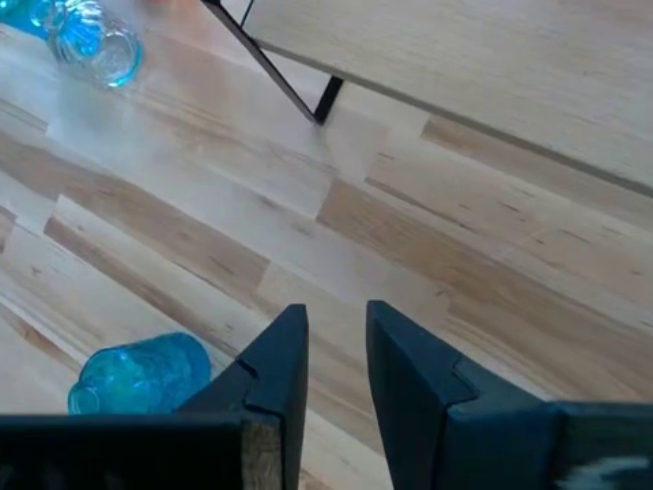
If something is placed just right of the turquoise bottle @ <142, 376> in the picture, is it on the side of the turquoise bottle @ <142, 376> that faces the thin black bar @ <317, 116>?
yes
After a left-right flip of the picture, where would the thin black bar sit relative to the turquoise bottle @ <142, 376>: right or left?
left
